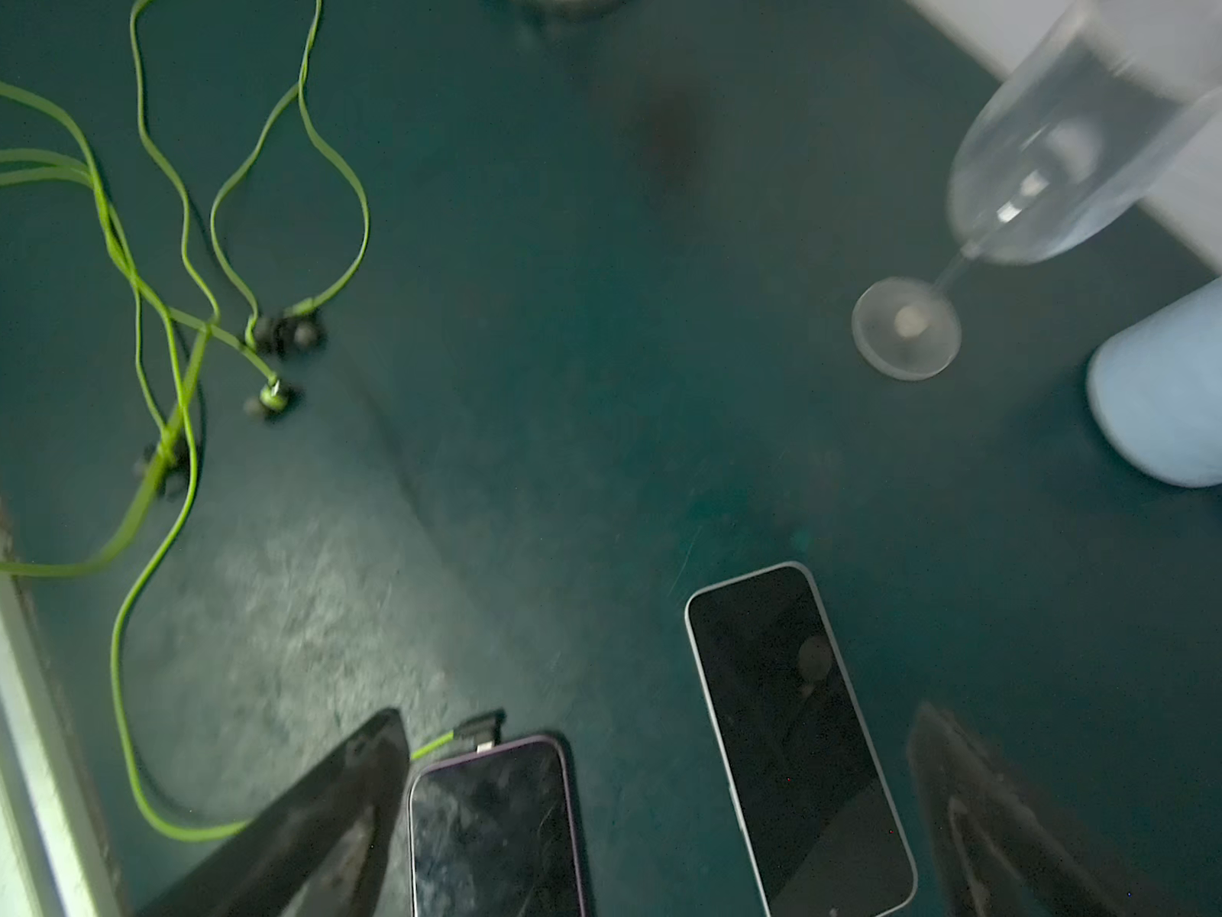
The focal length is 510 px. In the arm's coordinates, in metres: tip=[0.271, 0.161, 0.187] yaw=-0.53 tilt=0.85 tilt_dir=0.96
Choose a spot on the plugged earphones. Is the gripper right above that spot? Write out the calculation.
Plugged earphones: at (481, 727)
Where the gripper would land: (621, 696)
Offset right in the picture ≈ -0.069 m
Offset up in the picture ≈ -0.013 m
Picture right, in the arm's axes = (cos(yaw), sin(yaw)) = (cos(-0.53), sin(-0.53)) = (0.863, -0.506)
Picture up, in the arm's axes = (-sin(yaw), cos(yaw)) = (0.506, 0.863)
Move = offset right · picture right + offset up · picture up = -0.069 · (0.863, -0.506) + (-0.013) · (0.506, 0.863) = (-0.066, 0.024) m
New position = tip + move = (0.271, 0.161) + (-0.066, 0.024) = (0.205, 0.185) m
Distance to move = √((-0.066)² + 0.024²) = 0.070 m
Lined up (within 0.02 m)? 0.070 ≥ 0.02, so no
